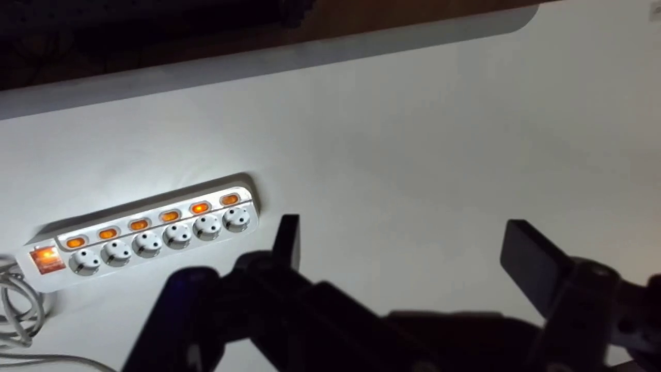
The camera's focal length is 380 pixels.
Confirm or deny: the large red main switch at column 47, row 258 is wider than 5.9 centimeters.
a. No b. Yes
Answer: a
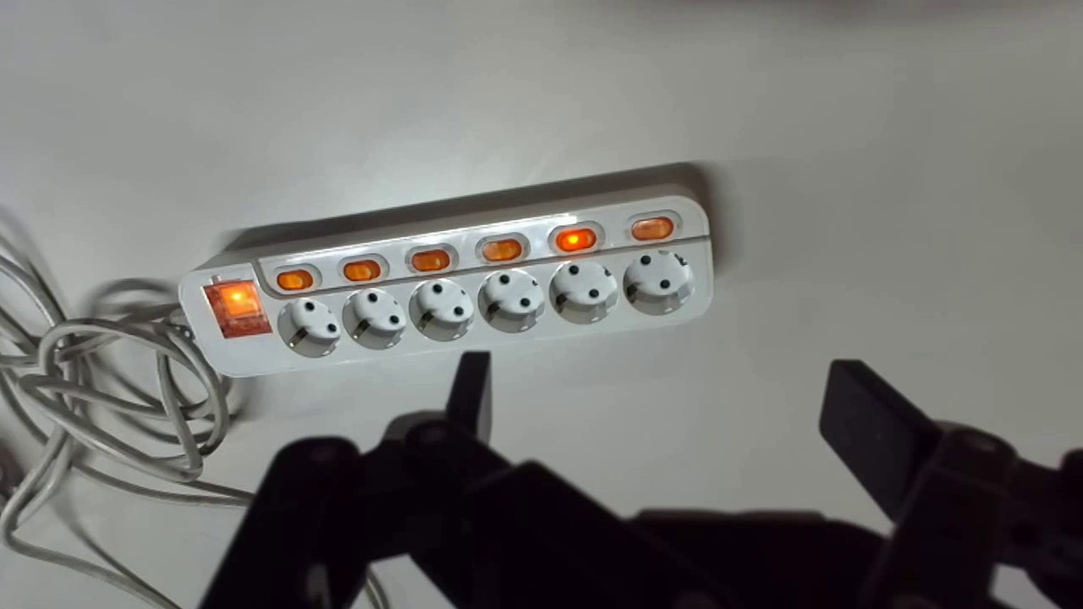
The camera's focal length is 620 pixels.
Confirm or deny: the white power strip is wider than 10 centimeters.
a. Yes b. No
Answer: b
